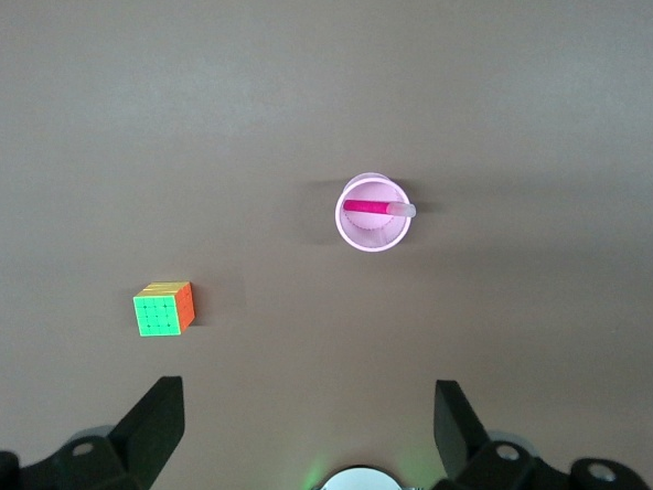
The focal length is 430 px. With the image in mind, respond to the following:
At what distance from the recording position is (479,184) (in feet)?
1.919

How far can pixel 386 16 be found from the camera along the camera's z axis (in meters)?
0.539

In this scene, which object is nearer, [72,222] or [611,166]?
[611,166]

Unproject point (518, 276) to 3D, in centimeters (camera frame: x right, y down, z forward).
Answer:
(28.0, 4.6, 61.4)

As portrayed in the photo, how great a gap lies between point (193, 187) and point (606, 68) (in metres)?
0.573

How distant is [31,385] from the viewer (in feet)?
2.342

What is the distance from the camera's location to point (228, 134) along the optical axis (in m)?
0.591

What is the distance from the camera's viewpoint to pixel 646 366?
2.084 ft

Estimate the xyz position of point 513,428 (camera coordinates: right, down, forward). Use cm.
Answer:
(30.1, 29.6, 67.8)

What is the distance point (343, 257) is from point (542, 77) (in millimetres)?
357

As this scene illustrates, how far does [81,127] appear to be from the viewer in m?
0.602

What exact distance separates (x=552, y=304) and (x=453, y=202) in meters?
0.215

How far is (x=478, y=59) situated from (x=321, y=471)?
68.2 cm

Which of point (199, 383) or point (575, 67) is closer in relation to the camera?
point (575, 67)

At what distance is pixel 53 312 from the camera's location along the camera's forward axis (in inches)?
26.67

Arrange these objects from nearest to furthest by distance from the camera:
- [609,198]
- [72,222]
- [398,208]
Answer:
[398,208]
[609,198]
[72,222]

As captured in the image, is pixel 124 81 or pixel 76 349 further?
pixel 76 349

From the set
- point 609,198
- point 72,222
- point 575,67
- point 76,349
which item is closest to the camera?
point 575,67

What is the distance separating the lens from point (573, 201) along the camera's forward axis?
0.582m

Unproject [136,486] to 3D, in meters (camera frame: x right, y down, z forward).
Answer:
(-0.038, 0.048, 0.086)

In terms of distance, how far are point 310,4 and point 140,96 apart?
10.20 inches

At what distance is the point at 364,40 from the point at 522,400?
1.914 feet

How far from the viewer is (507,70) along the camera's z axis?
0.545 meters
